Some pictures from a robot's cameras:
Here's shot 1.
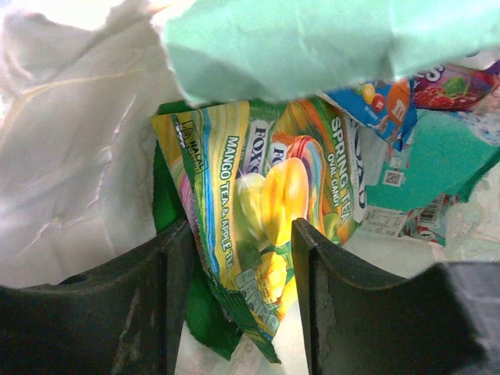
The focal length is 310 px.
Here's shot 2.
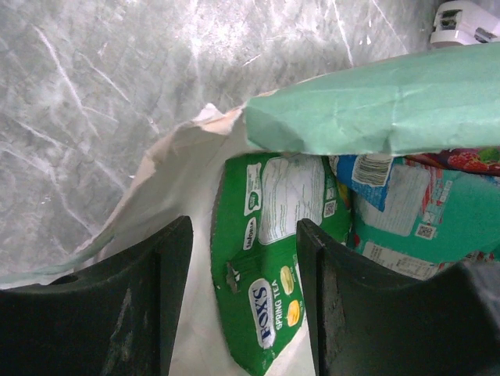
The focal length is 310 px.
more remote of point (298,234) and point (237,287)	Point (237,287)
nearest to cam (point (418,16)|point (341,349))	Point (341,349)
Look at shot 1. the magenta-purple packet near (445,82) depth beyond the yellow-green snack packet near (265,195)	2.0 inches
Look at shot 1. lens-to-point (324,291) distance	2.9 inches
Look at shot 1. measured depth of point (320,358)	3.3 inches
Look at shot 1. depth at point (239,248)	5.3 inches
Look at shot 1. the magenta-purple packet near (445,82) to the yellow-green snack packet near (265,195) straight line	5.6 inches
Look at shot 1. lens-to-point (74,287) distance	2.5 inches
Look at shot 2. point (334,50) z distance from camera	9.5 inches
